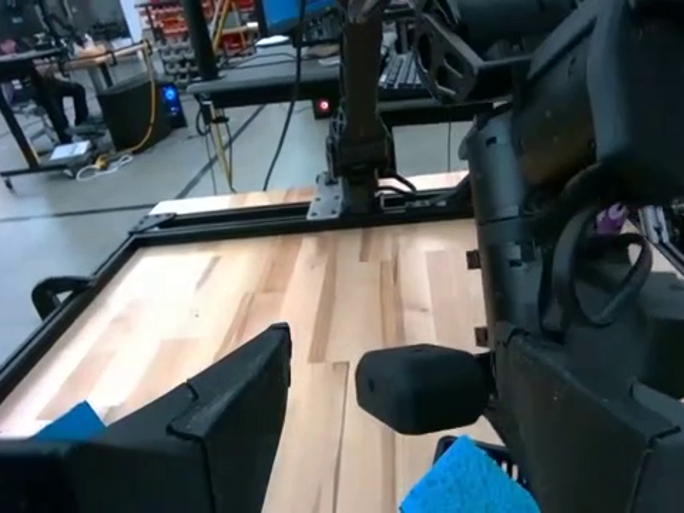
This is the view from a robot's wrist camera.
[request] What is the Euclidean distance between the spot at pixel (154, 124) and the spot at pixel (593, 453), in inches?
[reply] The distance is about 204 inches.
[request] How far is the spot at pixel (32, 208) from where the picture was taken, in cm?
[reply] It's about 352 centimeters away.
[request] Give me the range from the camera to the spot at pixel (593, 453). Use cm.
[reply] Its depth is about 7 centimeters.
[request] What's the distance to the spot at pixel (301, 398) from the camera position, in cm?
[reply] 42 centimeters from the camera.
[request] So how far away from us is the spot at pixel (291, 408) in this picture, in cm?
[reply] Roughly 41 centimeters.
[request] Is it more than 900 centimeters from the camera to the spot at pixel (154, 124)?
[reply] no
